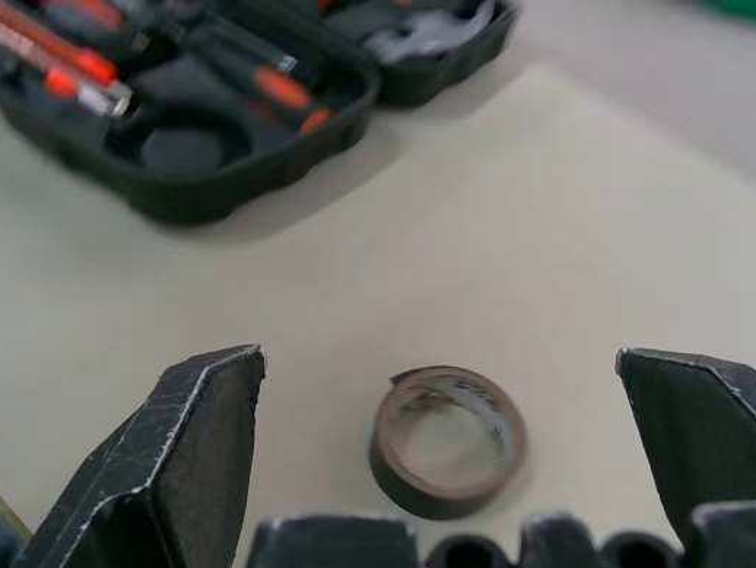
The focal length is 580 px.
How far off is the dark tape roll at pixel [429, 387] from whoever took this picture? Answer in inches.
8.0 inches

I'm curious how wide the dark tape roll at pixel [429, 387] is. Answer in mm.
51 millimetres

